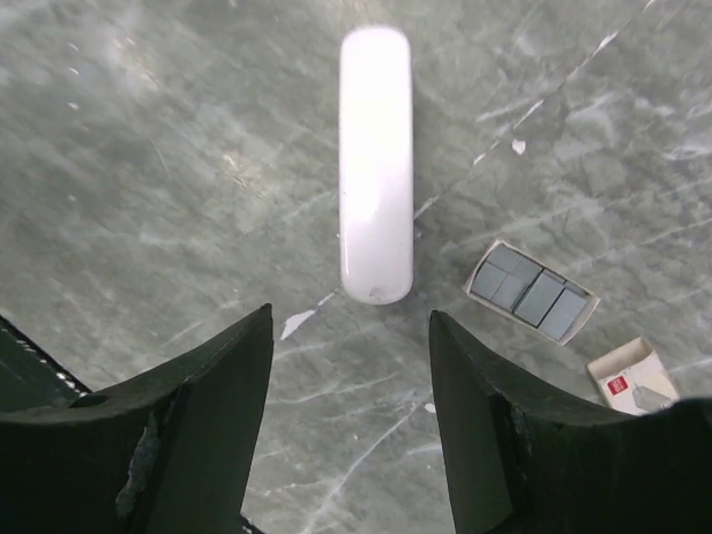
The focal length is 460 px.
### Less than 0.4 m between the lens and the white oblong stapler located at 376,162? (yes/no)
Yes.

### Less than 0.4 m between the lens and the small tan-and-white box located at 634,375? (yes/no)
Yes.

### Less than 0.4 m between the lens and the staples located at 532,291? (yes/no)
Yes.

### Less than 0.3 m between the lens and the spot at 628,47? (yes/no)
Yes.

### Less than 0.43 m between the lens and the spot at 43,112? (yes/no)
Yes.

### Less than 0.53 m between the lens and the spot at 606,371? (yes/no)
Yes.

